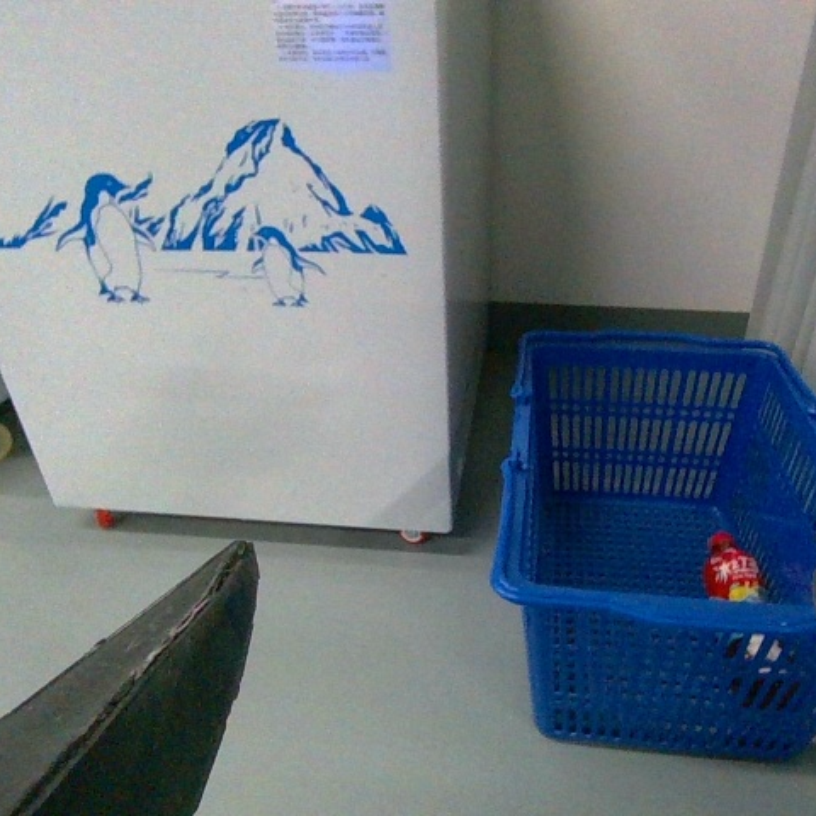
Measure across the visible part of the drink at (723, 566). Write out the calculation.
Actual span ≈ 5.8 cm
Edges: (704, 566), (757, 566)
Span in pixels = 757 - 704 = 53 px
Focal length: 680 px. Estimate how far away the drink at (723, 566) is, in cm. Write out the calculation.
Depth = focal length · actual span / span in pixels = 680 · 5.8 / 53 = 74.4 cm
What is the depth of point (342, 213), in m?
0.64
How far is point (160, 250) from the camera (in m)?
0.67
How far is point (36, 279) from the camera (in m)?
0.69
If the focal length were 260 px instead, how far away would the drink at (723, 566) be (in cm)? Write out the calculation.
Depth = focal length · actual span / span in pixels = 260 · 5.8 / 53 = 28.5 cm
